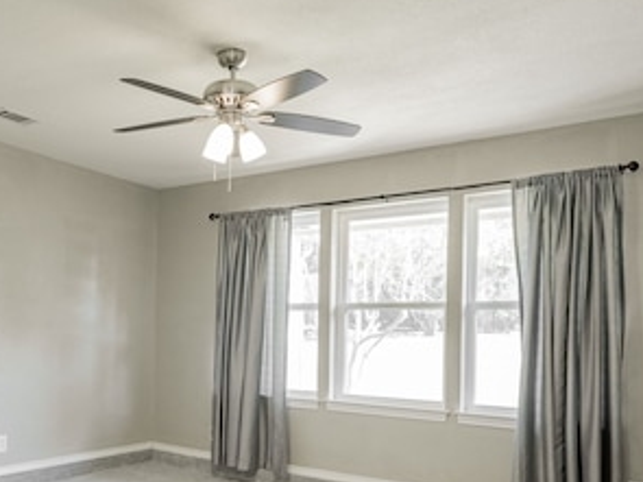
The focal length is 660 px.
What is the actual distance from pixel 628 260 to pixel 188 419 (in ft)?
12.0

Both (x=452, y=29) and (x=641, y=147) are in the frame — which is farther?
(x=641, y=147)

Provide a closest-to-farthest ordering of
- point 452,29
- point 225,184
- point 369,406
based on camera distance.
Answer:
point 452,29 → point 369,406 → point 225,184

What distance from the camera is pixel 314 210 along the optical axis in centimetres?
544

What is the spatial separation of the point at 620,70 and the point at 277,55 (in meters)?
1.76

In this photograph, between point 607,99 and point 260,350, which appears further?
point 260,350

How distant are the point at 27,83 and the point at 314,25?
1728 mm

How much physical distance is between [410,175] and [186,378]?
104 inches

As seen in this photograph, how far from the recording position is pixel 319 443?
5.12 m

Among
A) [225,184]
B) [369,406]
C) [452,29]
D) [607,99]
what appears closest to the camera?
[452,29]

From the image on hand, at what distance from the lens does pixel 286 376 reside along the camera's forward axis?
5.26 m

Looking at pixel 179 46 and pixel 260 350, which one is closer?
pixel 179 46

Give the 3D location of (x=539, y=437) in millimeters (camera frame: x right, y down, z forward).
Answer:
(1327, 1236, 4226)

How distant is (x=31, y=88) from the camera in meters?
3.75

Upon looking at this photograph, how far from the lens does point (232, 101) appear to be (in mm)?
3132

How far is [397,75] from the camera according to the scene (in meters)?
3.72

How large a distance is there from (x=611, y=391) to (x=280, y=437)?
236cm

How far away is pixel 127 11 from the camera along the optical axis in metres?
2.92

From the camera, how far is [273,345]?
5.34m

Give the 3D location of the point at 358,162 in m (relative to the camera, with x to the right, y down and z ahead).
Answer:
(0.25, -0.58, 5.33)

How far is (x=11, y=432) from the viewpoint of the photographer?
459cm

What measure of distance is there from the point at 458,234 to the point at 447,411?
124 cm

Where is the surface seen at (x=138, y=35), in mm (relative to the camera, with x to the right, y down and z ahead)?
(-876, -954, 3144)
